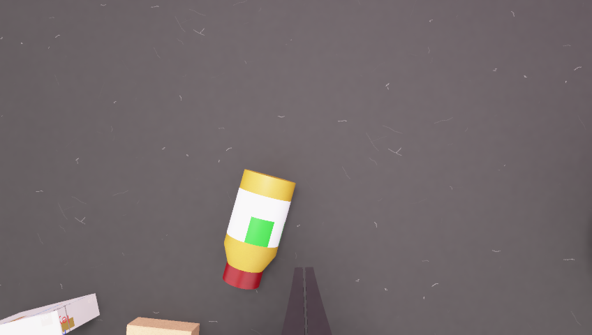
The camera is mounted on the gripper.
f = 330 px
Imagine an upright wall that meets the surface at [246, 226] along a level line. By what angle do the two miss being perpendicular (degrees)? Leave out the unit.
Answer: 9
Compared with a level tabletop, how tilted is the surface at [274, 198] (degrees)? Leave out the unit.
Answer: 32
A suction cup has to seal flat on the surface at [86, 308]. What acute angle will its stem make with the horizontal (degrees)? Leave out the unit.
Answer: 0
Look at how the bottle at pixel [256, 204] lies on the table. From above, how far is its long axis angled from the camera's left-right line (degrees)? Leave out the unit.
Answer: 74
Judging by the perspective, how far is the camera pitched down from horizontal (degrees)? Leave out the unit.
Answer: 82
